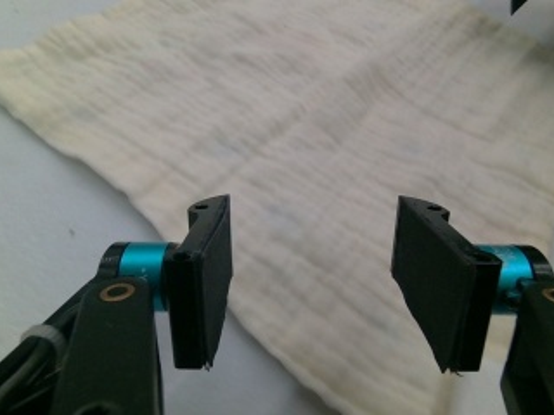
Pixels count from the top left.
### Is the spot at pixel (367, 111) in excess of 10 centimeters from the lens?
yes

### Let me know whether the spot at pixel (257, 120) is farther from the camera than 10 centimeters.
yes

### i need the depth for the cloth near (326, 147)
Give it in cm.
19.7 centimeters from the camera.

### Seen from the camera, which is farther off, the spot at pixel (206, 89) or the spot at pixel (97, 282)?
The spot at pixel (206, 89) is further away.

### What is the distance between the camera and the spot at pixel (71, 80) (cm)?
About 21.1 centimeters from the camera.

